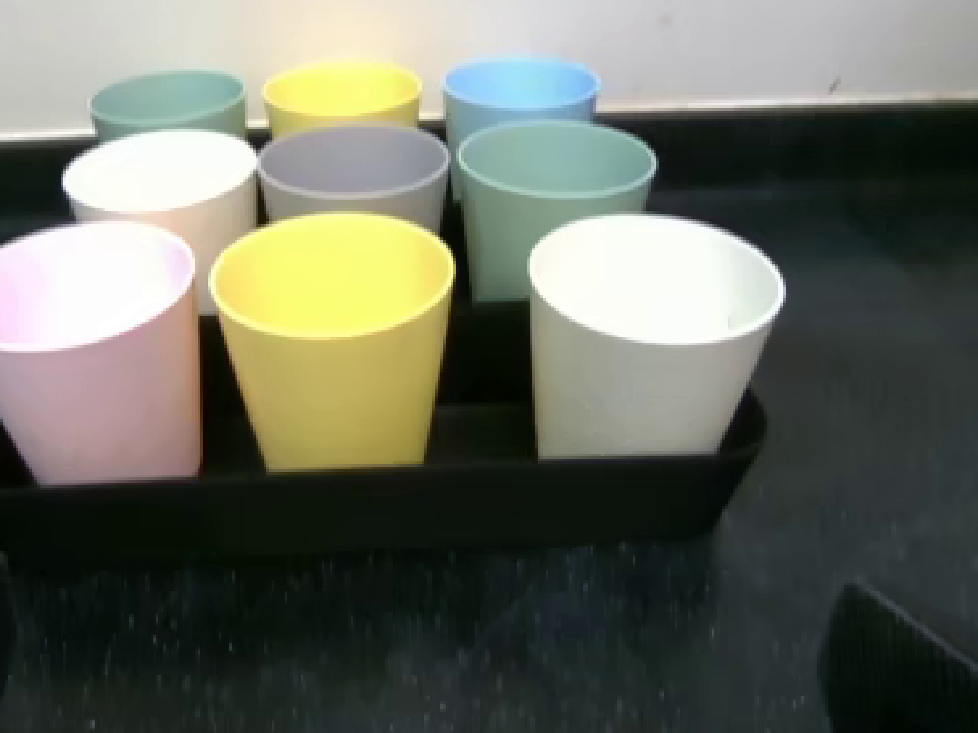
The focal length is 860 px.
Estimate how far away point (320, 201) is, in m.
0.325
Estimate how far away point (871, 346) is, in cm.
38.0
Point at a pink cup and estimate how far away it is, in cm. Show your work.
Location: (67, 309)
Edges: (64, 227), (82, 480)
Size in the image = √((82 − 64)² + (480 − 227)²) = 254 px
Actual size ≈ 8.7 cm
Depth = focal length × actual size / size in the image = 860 × 8.7 / 254 = 29.5 cm
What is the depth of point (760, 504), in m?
0.303
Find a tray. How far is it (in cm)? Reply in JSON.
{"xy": [483, 497], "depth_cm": 27.1}
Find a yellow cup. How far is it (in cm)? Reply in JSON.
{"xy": [330, 283], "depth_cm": 30.3}
